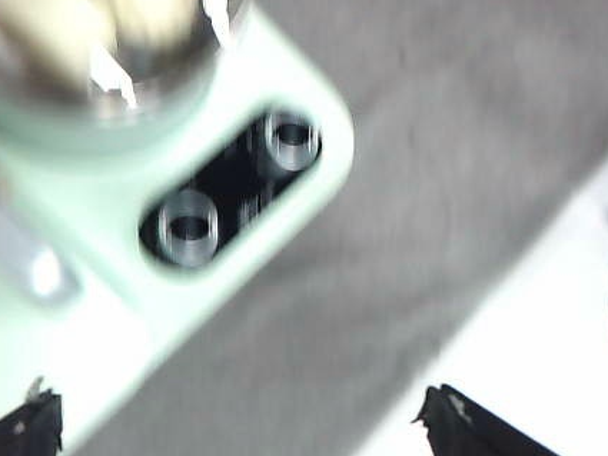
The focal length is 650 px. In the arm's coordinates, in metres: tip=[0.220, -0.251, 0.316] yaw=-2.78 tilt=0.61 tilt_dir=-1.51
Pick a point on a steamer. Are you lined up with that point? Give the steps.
Steamer: at (72, 37)
Where the gripper would land, going straight down: (155, 400)
Gap right in the picture ≈ -0.049 m
Gap up in the picture ≈ 0.161 m
Picture right, in the arm's axes = (cos(yaw), sin(yaw)) = (cos(-2.78), sin(-2.78)) = (-0.935, -0.354)
Picture up, in the arm's axes = (-sin(yaw), cos(yaw)) = (0.354, -0.935)
Move = gap right · picture right + gap up · picture up = -0.049 · (-0.935, -0.354) + 0.161 · (0.354, -0.935) = (0.103, -0.133) m
Target = tip + move = (0.220, -0.251) + (0.103, -0.133) = (0.323, -0.384) m
Length of the move = √(0.103² + (-0.133)²) = 0.168 m
Lined up (within 0.02 m)? 0.168 ≥ 0.02, so no
